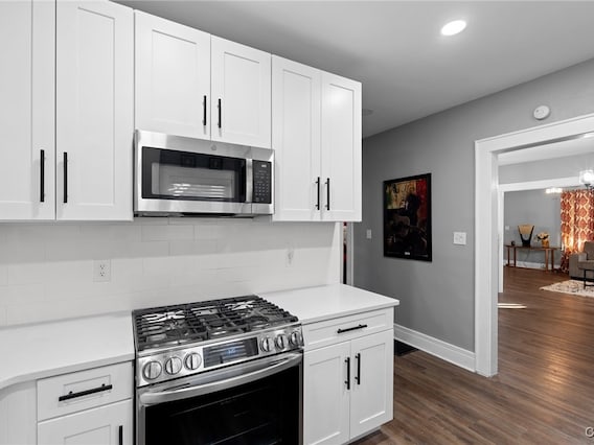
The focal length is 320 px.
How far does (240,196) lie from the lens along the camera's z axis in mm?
1861

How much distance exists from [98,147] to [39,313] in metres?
0.95

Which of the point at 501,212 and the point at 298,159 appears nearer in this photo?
the point at 298,159

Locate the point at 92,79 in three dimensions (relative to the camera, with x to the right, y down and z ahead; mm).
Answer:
(-971, -677, 1496)

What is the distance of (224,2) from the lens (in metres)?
1.76

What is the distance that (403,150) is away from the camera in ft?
12.7

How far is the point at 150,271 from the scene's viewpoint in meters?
1.94

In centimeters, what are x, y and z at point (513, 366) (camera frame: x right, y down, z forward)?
(213, 142, 316)

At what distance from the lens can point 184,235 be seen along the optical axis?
2.05 m

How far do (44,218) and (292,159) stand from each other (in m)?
1.35

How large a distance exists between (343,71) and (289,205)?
130cm

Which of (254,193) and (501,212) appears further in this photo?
(501,212)

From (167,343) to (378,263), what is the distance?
328cm

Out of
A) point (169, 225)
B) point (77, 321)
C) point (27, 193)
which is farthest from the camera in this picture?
point (169, 225)

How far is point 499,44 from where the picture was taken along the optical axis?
7.07ft

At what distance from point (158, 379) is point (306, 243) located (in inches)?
58.3

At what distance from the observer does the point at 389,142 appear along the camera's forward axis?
406cm

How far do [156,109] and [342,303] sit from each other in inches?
62.0

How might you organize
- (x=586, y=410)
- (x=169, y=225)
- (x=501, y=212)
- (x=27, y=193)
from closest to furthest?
(x=27, y=193) → (x=169, y=225) → (x=586, y=410) → (x=501, y=212)

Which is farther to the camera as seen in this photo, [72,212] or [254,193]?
[254,193]

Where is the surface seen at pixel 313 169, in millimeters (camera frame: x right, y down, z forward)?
(109, -359, 2168)

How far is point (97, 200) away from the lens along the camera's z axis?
1.51m

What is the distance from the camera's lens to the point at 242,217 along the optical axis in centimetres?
222
